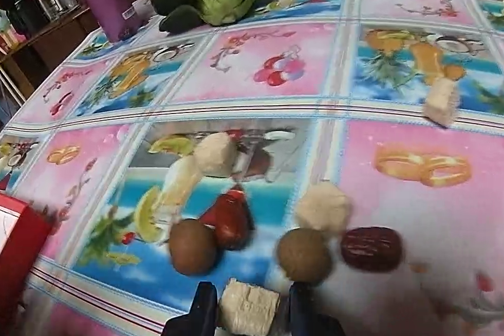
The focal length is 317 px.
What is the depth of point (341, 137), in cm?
16.9
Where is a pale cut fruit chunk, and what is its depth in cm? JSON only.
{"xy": [248, 308], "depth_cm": 10.7}
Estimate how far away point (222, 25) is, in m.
0.317
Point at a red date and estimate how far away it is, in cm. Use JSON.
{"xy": [371, 248], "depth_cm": 11.6}
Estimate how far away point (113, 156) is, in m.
0.220
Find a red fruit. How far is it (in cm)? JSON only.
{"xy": [227, 216], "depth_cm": 14.3}
